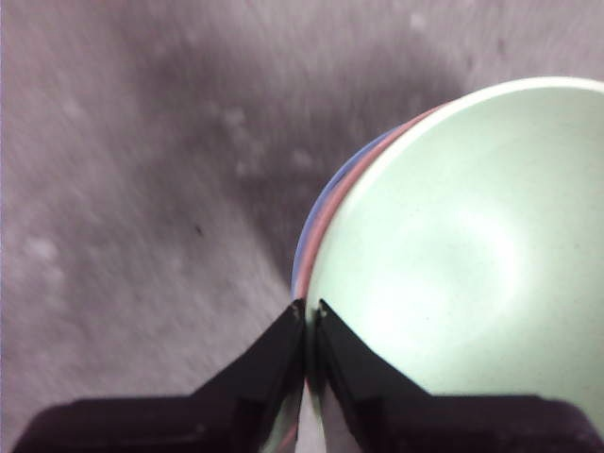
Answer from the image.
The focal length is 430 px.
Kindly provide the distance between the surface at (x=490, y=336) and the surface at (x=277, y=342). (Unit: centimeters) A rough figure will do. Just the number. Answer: 11
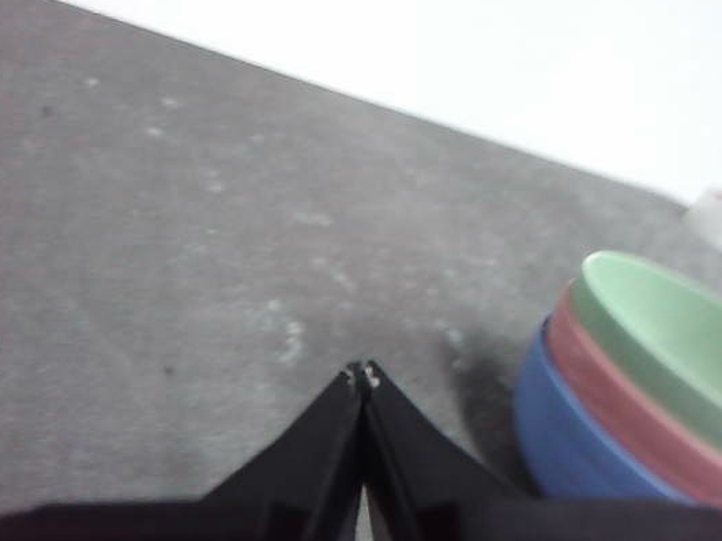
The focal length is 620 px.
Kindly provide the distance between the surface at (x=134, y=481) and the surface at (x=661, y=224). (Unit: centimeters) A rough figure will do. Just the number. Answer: 90
